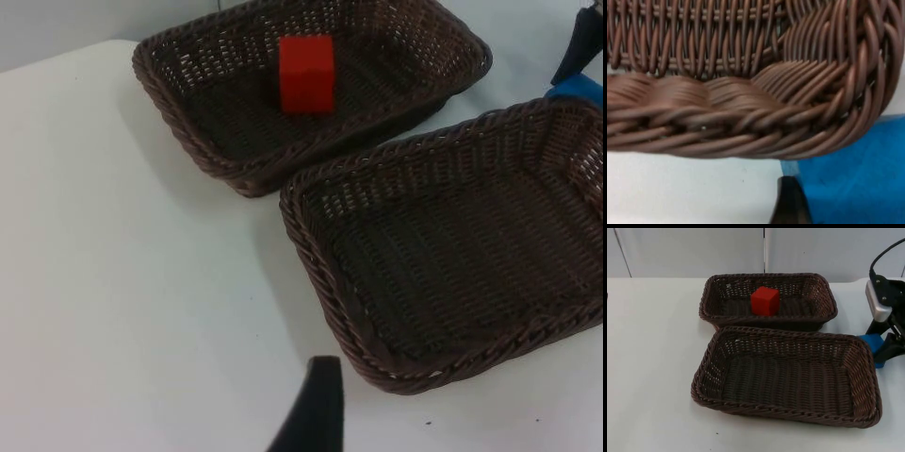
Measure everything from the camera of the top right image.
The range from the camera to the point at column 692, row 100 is 10 cm.
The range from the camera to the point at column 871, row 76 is 9 cm.
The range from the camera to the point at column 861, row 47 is 9 cm.
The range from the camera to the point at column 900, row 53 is 9 cm.
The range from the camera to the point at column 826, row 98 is 9 cm.
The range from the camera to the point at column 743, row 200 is 15 cm.
